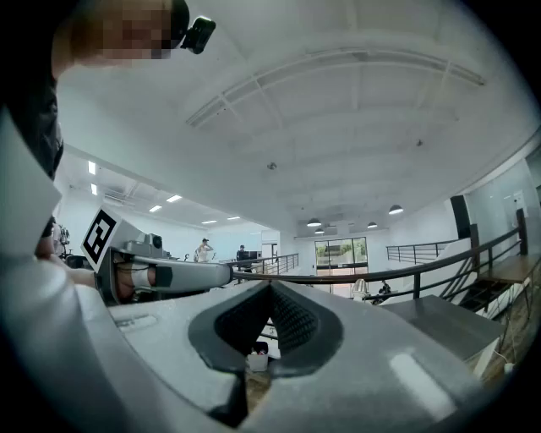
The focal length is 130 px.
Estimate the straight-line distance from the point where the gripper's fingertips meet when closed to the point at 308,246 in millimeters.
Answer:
6965

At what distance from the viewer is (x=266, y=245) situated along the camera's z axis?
5.68m

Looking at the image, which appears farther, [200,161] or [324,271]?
[324,271]

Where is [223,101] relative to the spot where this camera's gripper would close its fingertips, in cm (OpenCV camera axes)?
(-70.6, -172.6, 131.6)

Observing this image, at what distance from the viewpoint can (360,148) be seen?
2624 millimetres

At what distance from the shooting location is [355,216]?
19.772ft

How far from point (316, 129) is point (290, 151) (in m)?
0.81

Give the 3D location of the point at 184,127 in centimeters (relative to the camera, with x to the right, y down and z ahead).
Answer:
(-152.9, -155.2, 169.1)

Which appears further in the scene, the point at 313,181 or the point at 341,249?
the point at 341,249

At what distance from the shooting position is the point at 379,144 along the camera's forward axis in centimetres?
236.7

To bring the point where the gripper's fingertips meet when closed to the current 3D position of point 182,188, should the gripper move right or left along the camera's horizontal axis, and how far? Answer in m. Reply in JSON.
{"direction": "left", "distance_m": 1.519}

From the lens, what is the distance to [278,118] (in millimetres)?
2059

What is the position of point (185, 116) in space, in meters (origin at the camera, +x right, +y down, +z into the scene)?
(-1.448, -1.667, 1.549)

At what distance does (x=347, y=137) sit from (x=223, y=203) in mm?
3195

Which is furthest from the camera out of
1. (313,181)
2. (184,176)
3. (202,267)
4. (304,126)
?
(313,181)

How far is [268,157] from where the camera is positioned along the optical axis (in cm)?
306.2

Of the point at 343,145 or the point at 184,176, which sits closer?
the point at 184,176

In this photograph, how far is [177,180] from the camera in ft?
5.82

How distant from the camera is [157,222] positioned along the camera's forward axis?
406.6 centimetres

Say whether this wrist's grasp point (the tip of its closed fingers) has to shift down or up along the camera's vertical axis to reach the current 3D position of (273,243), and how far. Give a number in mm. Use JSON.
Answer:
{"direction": "down", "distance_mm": 1207}

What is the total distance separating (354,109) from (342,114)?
25.3 centimetres

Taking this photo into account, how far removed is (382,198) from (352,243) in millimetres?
2841

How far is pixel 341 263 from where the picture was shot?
19.832ft

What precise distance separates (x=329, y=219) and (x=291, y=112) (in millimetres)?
5367

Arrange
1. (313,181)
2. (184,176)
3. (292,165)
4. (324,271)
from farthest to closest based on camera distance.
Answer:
1. (324,271)
2. (313,181)
3. (292,165)
4. (184,176)

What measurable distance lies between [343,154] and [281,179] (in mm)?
1958

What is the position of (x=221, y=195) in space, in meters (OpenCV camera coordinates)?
(-1.087, -0.438, 2.617)
